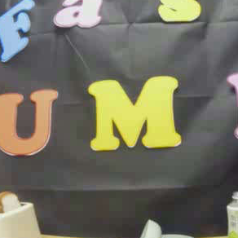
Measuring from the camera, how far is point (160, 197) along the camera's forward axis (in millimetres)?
898

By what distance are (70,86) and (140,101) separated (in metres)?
0.29

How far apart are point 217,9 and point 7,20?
3.227 ft

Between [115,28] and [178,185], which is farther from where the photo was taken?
[115,28]

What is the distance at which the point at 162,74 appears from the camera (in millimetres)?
982

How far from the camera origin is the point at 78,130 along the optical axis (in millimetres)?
994

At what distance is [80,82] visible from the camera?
1024mm

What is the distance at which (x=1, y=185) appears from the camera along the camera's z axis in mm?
998

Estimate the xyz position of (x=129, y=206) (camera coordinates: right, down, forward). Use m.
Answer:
(0.027, 0.363, 0.910)

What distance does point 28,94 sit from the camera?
1048 millimetres

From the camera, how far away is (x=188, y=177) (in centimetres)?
89.3

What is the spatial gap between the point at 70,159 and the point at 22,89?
0.40 meters

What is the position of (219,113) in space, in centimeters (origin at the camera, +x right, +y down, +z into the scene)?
(36.6, -2.7, 91.7)

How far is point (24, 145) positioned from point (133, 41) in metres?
0.64

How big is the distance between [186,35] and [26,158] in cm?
84.9

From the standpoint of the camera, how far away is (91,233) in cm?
91.4

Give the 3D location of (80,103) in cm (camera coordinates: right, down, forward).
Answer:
(-15.2, -7.2, 101.1)

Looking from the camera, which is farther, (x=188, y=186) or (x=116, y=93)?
(x=116, y=93)

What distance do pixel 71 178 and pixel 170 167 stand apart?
377mm

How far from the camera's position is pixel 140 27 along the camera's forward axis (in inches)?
40.63

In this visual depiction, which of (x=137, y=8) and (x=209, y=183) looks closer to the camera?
(x=209, y=183)
